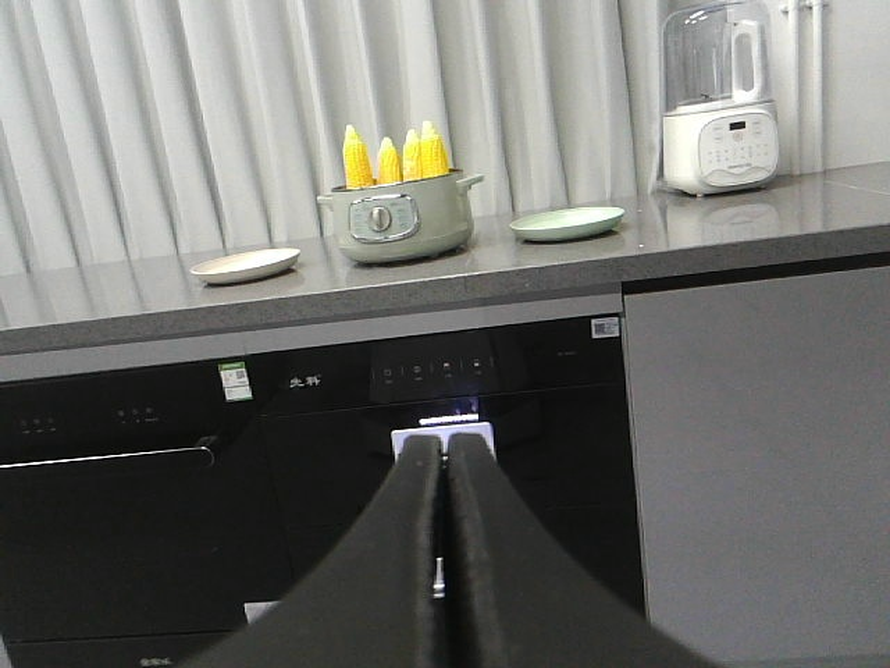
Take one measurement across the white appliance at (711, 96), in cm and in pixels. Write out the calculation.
True size: about 23.0 cm
Endpoints: (663, 98), (771, 95)
Size in the image = sqrt((771 - 663)^2 + (98 - 95)^2) = 108 px
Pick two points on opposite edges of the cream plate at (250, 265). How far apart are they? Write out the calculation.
True size: about 18.0 cm
Endpoints: (194, 275), (297, 258)
Size in the image = sqrt((297 - 194)^2 + (275 - 258)^2) = 104 px
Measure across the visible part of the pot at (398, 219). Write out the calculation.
True size: about 23.3 cm
Endpoints: (335, 228), (469, 209)
Size in the image = sqrt((469 - 335)^2 + (228 - 209)^2) = 135 px
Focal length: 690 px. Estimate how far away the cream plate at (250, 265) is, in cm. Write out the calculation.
Distance = focal length * true size / size in the image = 690 * 18.0 / 104 = 119.4 cm
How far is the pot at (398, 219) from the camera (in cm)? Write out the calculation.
Distance = focal length * true size / size in the image = 690 * 23.3 / 135 = 119.1 cm
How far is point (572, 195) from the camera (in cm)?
161.5
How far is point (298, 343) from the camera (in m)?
1.089
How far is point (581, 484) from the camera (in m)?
1.114
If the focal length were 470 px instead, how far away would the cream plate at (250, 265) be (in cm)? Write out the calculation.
Distance = focal length * true size / size in the image = 470 * 18.0 / 104 = 81.3 cm
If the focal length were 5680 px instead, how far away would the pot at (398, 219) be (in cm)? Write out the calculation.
Distance = focal length * true size / size in the image = 5680 * 23.3 / 135 = 980.3 cm
